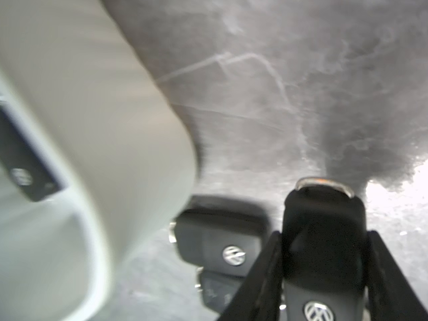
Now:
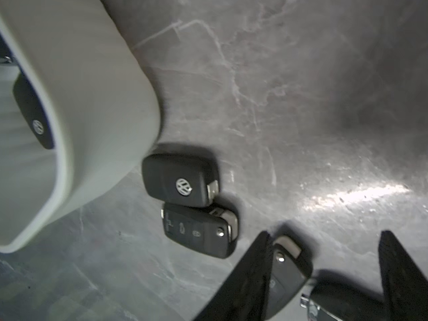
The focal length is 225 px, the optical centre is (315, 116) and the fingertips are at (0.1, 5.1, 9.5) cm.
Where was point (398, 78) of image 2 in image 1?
out of view
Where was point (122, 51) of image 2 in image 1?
[148, 91]
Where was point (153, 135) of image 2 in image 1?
[190, 192]
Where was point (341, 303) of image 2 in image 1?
out of view
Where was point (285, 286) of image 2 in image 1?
out of view
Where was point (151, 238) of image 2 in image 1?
[174, 298]
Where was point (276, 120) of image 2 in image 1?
[354, 177]
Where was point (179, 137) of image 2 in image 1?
[219, 190]
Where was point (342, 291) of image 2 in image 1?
out of view
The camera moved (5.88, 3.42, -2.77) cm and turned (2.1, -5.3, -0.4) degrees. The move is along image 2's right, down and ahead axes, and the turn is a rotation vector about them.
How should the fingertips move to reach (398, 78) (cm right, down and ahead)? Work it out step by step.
Same point in image 1: out of view, so can't triangulate
Depth by eye ≈ 12.4 cm
Right of the camera ≈ 4.5 cm
Down from the camera ≈ -1.9 cm
Offset = (right, down, depth) - fingertips = (4.5, -1.9, 12.4) - (0.1, 5.1, 9.5) = (4.4, -7.0, 2.9) cm
Between the fingers? no
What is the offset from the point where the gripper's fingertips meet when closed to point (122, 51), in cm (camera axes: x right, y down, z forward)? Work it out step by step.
Same point in image 1: (148, 91)
Lens distortion: small
Without the rotation = (148, 91) rotated by (-2.1, 5.3, 0.4) degrees = (179, 100)
Disparity in x = 179 - 122 = 57 px
Pixels from centre = 179 - 315 = -136 px
Depth = (focal length * move right - pixels from centre * move ahead) / disparity = (225 * 5.88 - (-136) * (-2.77)) / 57 = (1323 - 376.72) / 57 = 946.28 / 57 = 16.6 cm
Right of the camera ≈ -14.3 cm
Down from the camera ≈ -4.4 cm
Offset = (right, down, depth) - fingertips = (-14.3, -4.4, 16.6) - (0.1, 5.1, 9.5) = (-14.4, -9.5, 7.1) cm
Between the fingers? no
